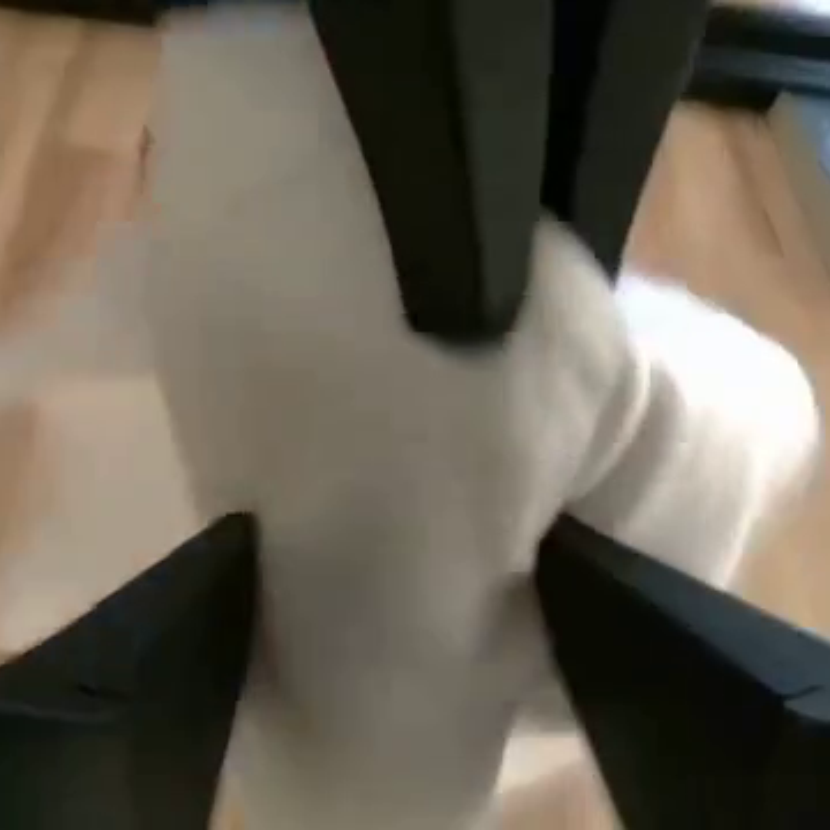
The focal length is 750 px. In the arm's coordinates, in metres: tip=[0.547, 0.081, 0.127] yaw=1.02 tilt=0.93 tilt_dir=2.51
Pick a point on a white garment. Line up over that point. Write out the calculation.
White garment: at (386, 462)
Spot straight below the gripper: (402, 546)
Offset right in the picture ≈ -0.006 m
Offset up in the picture ≈ 0.002 m
Picture right, in the arm's axes = (cos(yaw), sin(yaw)) = (cos(1.02), sin(1.02)) = (0.523, 0.852)
Picture up, in the arm's axes = (-sin(yaw), cos(yaw)) = (-0.852, 0.523)
Move = offset right * picture right + offset up * picture up = -0.006 * (0.523, 0.852) + 0.002 * (-0.852, 0.523) = (-0.005, -0.004) m
Goal = tip + move = (0.547, 0.081) + (-0.005, -0.004) = (0.542, 0.077) m
Length of the move = sqrt((-0.005)^2 + (-0.004)^2) = 0.006 m
Lined up to begin with (within 0.02 m)? 0.006 < 0.02, so yes
